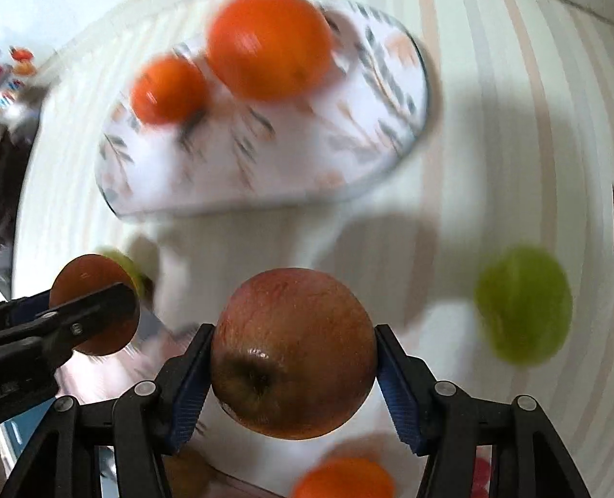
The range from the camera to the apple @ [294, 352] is 83 mm.
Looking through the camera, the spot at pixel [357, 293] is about 173 mm away.
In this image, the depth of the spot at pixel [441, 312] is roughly 157 mm.
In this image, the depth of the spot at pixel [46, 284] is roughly 296 mm.
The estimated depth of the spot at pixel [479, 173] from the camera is 155 mm.
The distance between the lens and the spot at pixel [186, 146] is 213 mm.
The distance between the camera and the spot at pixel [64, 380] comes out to 276 mm.
